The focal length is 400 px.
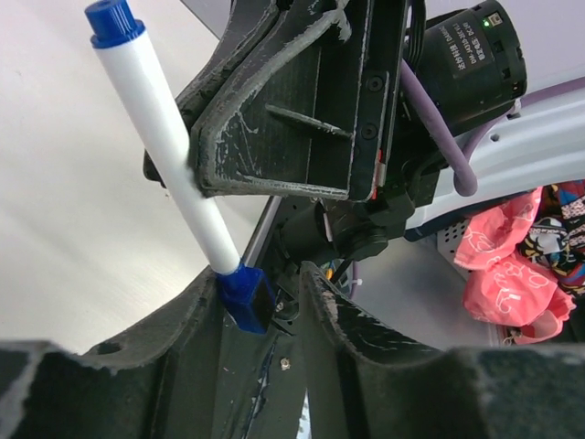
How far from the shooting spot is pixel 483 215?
624mm

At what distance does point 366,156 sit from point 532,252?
591 mm

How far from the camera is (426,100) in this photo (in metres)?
0.21

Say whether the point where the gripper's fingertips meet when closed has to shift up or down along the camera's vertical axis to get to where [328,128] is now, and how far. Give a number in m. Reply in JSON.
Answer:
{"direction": "up", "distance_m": 0.051}

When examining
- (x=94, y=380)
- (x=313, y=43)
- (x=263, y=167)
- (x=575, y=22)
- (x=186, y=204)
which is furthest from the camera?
(x=575, y=22)

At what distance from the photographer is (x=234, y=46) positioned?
122mm

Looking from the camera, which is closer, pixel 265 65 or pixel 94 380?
pixel 94 380

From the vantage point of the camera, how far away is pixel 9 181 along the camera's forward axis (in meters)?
0.27

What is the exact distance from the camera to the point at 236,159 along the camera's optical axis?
0.10 meters

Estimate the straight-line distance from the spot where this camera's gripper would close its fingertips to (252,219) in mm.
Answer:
285

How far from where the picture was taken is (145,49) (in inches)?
2.84

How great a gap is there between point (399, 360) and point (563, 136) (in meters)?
0.31

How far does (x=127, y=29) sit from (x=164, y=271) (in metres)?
0.28

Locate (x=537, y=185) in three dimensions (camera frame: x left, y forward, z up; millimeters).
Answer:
(-208, 348, 29)

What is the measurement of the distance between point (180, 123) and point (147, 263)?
0.26 metres

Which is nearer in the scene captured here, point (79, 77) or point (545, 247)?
point (79, 77)

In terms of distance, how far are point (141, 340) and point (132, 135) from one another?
330 millimetres

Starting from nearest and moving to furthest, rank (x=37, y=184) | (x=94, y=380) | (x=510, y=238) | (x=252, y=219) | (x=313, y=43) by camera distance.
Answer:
(x=94, y=380)
(x=313, y=43)
(x=37, y=184)
(x=252, y=219)
(x=510, y=238)

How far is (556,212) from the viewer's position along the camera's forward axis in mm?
628

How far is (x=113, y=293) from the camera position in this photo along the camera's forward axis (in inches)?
11.45

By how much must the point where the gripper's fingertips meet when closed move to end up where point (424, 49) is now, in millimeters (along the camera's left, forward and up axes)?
(-82, 65, 109)

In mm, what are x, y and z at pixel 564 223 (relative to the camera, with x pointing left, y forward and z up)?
(-411, 621, -6)

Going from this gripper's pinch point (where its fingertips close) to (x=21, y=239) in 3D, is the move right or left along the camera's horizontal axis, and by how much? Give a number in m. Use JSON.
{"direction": "left", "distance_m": 0.176}

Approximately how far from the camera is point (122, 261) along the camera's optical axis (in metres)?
0.31

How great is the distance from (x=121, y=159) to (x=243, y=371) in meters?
0.22

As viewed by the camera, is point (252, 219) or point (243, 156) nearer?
point (243, 156)

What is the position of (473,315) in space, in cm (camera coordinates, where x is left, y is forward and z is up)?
(-29.1, 65.7, -15.5)
